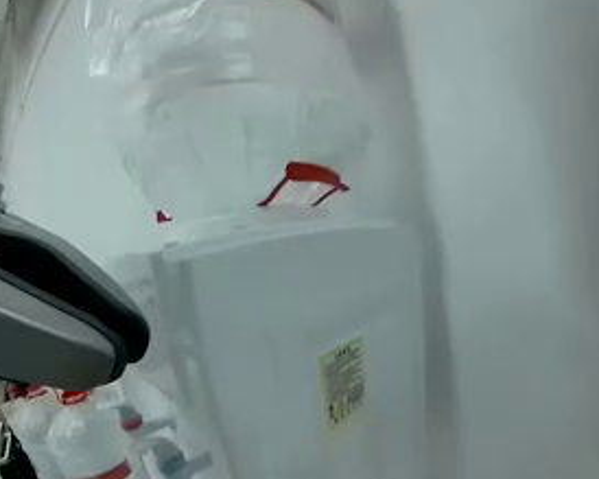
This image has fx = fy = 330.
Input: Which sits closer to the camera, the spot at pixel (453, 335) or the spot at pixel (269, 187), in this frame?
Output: The spot at pixel (269, 187)
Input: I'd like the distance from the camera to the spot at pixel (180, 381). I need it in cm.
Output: 18.6 centimeters
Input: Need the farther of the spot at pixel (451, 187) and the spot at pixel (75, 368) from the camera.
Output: The spot at pixel (451, 187)
